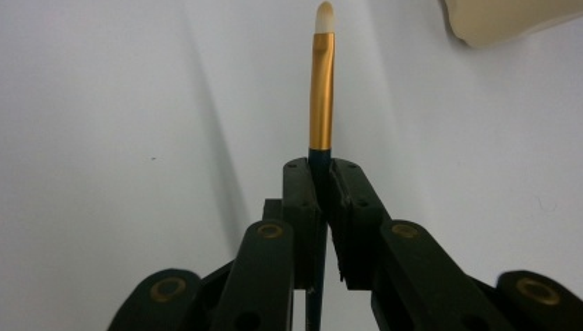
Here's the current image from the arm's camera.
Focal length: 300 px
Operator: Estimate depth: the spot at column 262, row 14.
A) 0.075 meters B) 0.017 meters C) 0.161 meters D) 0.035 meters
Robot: C)
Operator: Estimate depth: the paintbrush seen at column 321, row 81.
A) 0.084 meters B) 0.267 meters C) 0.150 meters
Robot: A)
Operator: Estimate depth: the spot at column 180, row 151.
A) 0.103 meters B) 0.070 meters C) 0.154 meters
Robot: C)
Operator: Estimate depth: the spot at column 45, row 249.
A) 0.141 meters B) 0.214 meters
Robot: A)
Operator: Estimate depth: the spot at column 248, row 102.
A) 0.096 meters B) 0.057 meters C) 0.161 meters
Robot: C)
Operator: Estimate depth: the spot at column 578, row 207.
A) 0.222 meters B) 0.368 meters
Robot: A)
